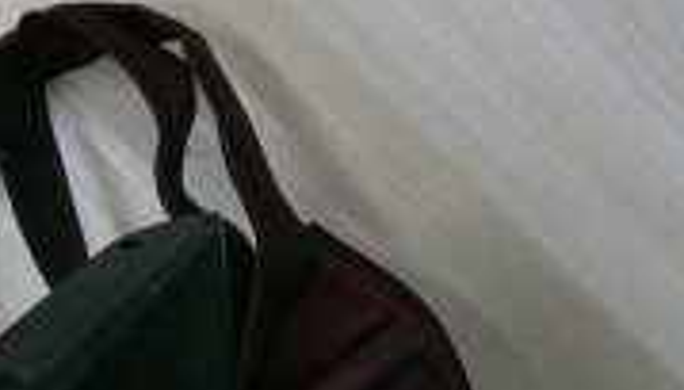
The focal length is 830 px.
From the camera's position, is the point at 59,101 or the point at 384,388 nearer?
the point at 384,388

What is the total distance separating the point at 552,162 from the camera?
0.160 metres

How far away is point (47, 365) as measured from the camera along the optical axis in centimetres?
7.0

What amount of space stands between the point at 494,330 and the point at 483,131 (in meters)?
0.039

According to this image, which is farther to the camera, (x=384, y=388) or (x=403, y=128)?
(x=403, y=128)

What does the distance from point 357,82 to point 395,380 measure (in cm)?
5.9

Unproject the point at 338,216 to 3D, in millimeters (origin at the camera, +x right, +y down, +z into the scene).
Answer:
(0, 4, 166)

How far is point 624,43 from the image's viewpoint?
0.159 meters

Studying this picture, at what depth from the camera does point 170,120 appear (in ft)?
0.513

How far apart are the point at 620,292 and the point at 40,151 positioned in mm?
113

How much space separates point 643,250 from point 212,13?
0.320 feet

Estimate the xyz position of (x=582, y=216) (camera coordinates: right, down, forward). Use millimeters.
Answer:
(47, 4, 158)

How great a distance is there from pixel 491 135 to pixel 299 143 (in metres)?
0.038

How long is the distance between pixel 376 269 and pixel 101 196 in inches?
2.26

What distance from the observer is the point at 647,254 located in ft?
0.511

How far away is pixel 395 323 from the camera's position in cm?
14.6

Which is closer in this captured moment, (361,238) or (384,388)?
(384,388)

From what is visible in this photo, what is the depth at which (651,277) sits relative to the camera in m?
0.156

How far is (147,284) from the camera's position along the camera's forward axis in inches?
3.26

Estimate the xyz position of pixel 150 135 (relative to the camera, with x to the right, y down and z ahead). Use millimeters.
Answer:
(-36, -12, 173)

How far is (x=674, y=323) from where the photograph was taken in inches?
6.08
